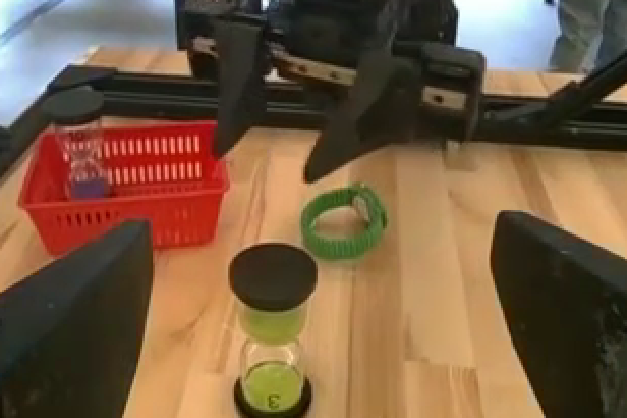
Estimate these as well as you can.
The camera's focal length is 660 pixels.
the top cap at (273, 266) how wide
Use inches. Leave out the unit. 1.7
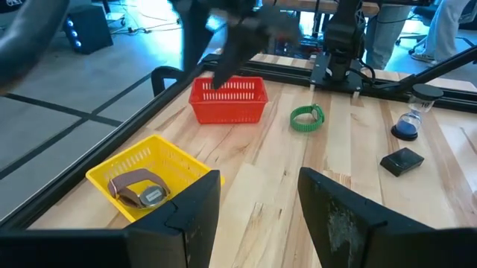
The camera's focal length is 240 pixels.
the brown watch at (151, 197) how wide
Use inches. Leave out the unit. 2.6
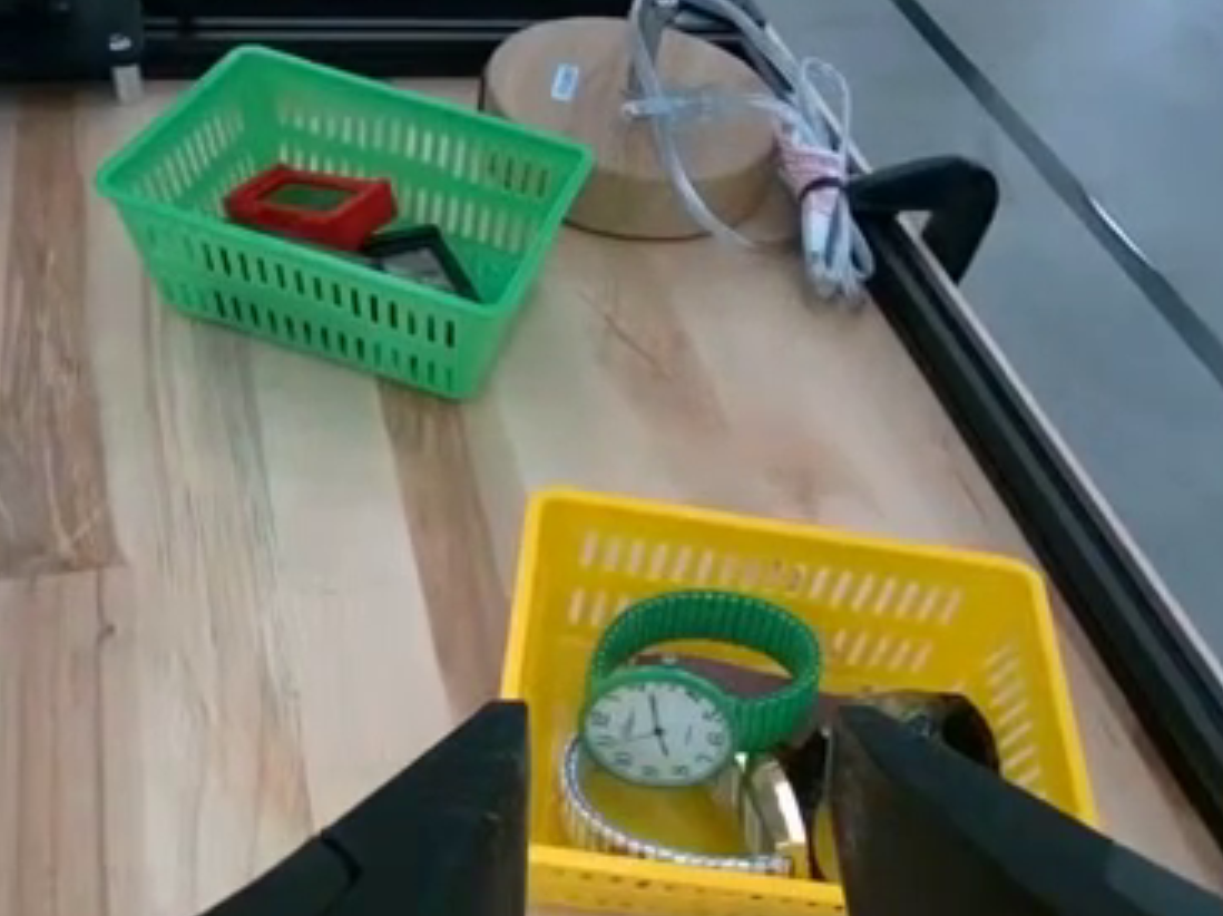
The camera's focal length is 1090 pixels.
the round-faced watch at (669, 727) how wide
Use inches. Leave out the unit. 2.4
